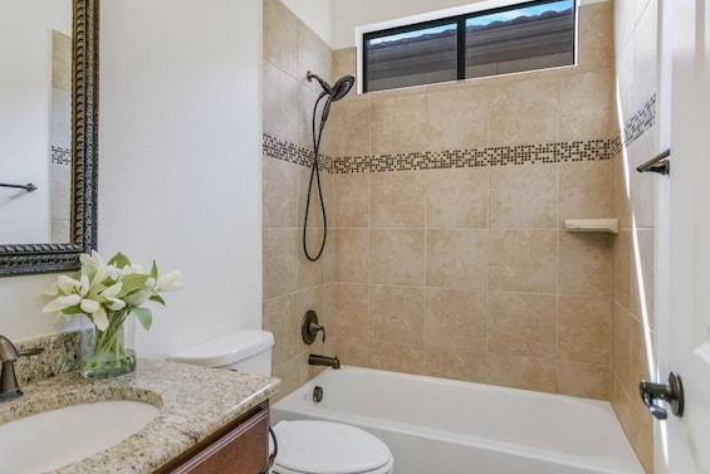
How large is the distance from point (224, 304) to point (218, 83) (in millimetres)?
872

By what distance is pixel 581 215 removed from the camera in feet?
7.12

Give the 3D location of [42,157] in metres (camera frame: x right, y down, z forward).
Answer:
(-0.78, -0.20, 1.01)

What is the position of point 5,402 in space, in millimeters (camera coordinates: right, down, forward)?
(-719, 341, 837)

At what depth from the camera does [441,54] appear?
254 cm

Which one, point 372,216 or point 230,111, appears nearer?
point 230,111

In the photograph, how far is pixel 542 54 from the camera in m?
2.35

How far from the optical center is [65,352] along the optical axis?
1.04 m

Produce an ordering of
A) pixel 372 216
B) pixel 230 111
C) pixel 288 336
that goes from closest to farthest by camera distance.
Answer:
pixel 230 111
pixel 288 336
pixel 372 216

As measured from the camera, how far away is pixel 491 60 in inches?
96.0

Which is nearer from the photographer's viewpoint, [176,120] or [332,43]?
[176,120]

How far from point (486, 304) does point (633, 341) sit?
741 millimetres

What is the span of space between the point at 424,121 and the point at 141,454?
2167 mm

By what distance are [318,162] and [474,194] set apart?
901 millimetres

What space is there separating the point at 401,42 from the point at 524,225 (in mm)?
1356

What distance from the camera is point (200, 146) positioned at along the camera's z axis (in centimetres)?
152

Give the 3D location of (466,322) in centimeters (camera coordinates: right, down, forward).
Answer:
(62, 48, 239)

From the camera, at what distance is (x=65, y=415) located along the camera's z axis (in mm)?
889

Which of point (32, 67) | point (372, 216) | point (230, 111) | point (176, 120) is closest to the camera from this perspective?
point (32, 67)

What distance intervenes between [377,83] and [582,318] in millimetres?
1787

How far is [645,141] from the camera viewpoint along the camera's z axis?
1.55m

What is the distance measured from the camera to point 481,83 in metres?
2.31

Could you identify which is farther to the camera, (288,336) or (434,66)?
(434,66)
